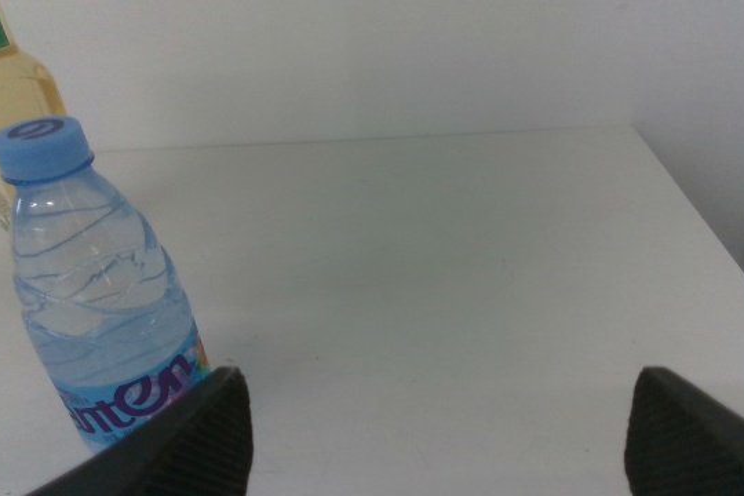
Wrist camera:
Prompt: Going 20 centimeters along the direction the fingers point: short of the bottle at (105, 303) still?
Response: no

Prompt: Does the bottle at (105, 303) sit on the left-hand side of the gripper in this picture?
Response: yes

